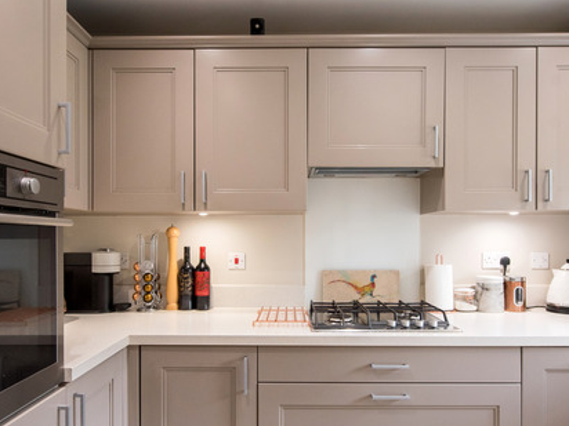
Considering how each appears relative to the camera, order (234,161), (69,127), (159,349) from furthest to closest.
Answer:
1. (234,161)
2. (159,349)
3. (69,127)

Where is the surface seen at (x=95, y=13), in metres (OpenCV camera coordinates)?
(-0.95, -1.01, 2.31)

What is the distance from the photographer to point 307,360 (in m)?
1.86

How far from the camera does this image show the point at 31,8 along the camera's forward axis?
1108 millimetres

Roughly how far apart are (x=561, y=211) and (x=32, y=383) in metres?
2.30

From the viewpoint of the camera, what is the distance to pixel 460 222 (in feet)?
8.38

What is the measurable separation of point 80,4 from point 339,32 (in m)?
1.33

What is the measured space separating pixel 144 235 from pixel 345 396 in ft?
4.38

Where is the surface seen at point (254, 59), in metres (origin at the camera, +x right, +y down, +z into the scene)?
(-0.14, -0.72, 2.17)

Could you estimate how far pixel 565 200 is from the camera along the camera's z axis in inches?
85.9

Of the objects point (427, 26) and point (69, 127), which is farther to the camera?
point (427, 26)

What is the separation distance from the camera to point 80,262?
2.36 m

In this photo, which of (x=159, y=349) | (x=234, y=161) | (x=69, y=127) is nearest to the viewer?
(x=69, y=127)

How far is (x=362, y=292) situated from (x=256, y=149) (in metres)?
0.97

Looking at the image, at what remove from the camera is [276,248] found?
252 centimetres

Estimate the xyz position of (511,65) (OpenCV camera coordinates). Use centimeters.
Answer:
(106, -69, 219)

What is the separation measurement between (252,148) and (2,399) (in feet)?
4.79

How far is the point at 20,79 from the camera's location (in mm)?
1065

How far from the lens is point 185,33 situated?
8.35 feet

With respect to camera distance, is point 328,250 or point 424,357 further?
point 328,250

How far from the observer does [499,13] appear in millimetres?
2383

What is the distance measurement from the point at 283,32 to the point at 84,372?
193 cm

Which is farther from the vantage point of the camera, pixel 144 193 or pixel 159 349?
pixel 144 193
